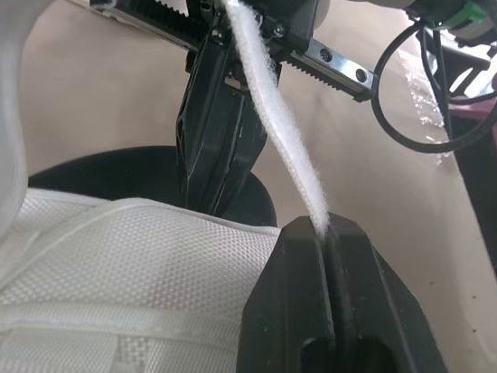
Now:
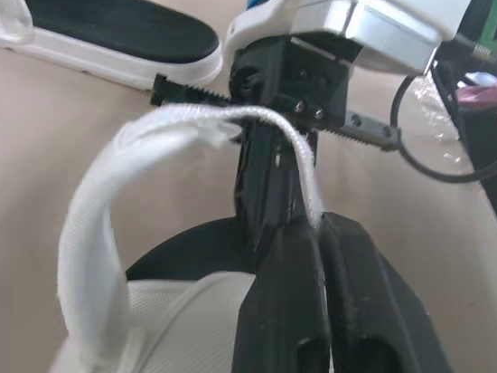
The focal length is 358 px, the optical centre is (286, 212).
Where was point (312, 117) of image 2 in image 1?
[271, 32]
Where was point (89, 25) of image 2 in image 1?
out of view
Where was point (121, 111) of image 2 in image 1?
[74, 31]
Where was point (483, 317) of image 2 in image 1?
[443, 298]
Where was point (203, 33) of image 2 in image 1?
out of view
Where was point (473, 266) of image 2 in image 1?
[439, 246]
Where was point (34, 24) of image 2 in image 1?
out of view
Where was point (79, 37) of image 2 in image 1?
out of view
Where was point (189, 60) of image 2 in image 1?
out of view
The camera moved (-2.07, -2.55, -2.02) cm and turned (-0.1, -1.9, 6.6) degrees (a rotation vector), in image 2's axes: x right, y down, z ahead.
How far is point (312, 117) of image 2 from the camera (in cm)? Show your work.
In image 1: (271, 32)
Lens distortion: small
Without the rotation = (271, 32) rotated by (0.1, 1.9, -6.6) degrees = (262, 34)
Disparity in y = 34 - 117 = -83 px
Pixels from centre = 34 - 212 = -178 px
Depth = (focal length × move down - pixels from centre × move ahead) / disparity = (358 × (-2.55) - (-178) × (-2.02)) / (-83) = (-912.9 - 359.56) / (-83) = -1272.46 / (-83) = 15.3 cm
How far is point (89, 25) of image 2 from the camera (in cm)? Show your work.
In image 1: out of view, so can't triangulate
Depth by eye ≈ 22.2 cm
